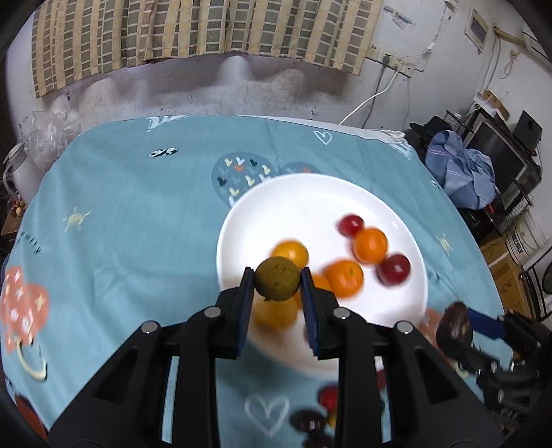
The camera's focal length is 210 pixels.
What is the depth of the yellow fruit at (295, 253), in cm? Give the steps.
Physical size: about 3.4 cm
Opposite edges: (277, 245), (308, 259)
Size in pixels = sqrt((308 - 277)^2 + (259 - 245)^2) = 34 px
Distance = focal length * physical size / size in pixels = 210 * 3.4 / 34 = 21.0 cm
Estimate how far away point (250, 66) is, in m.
0.687
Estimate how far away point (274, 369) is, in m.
0.161
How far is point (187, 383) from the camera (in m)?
0.042
